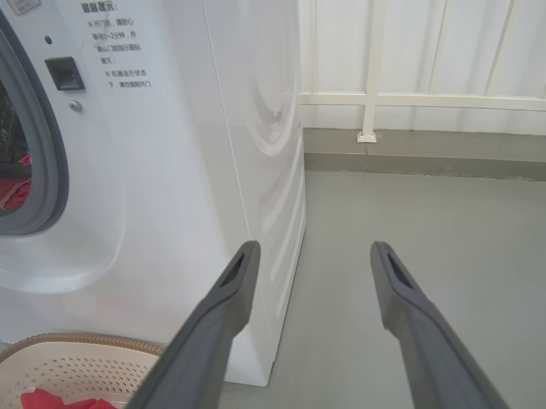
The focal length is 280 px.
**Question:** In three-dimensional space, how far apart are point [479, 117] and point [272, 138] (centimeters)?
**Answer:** Approximately 115cm.

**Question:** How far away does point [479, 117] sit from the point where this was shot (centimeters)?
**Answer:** Approximately 110cm.

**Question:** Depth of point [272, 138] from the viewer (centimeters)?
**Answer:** Approximately 41cm.

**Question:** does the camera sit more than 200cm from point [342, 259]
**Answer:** No.

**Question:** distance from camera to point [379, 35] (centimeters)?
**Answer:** Approximately 95cm.

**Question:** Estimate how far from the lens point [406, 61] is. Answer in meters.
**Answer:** Approximately 1.03m.

